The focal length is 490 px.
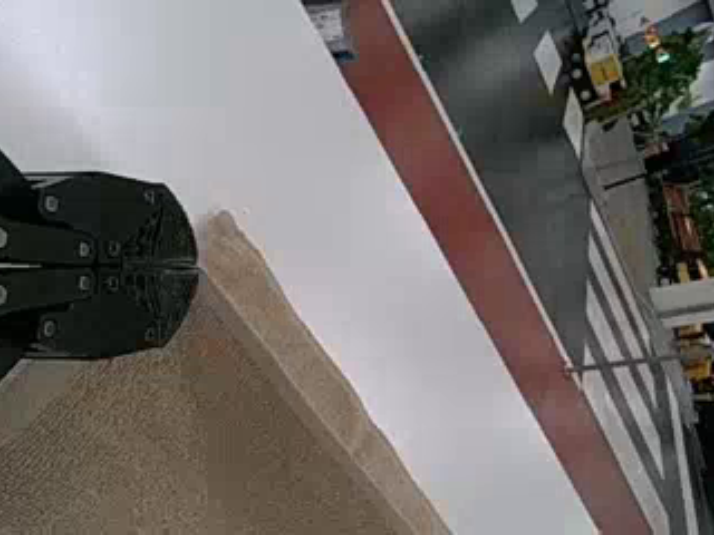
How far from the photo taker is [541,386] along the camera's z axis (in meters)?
3.089

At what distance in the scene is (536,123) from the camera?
4.900m

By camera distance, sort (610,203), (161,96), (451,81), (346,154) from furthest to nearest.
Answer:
(610,203), (451,81), (346,154), (161,96)

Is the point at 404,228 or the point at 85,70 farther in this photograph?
the point at 404,228

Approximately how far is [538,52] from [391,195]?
6.623 meters

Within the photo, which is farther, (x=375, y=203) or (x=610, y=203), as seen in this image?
(x=610, y=203)

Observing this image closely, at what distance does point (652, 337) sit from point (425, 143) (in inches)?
222.04

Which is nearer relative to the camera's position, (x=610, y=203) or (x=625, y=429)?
(x=625, y=429)

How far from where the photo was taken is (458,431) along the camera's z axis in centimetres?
50.6

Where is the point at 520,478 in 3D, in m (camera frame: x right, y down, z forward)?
(0.197, 0.253, 0.576)

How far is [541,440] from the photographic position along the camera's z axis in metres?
0.641

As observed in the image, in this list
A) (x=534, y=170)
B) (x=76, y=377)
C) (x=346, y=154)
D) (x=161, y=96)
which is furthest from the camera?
(x=534, y=170)

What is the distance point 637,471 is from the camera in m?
4.290

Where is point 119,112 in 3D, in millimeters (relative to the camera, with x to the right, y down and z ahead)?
(-150, -98, 303)

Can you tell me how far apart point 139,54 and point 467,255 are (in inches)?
99.86

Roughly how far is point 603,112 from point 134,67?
8.554m

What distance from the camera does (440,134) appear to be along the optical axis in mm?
2886

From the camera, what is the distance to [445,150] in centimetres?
288.5

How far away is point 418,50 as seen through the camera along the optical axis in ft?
9.757

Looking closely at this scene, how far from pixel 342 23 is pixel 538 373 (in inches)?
94.06

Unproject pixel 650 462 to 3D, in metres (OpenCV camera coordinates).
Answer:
(2.903, 1.933, 4.729)

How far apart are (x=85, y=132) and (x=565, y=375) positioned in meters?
3.729

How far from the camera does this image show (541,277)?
363.6 centimetres
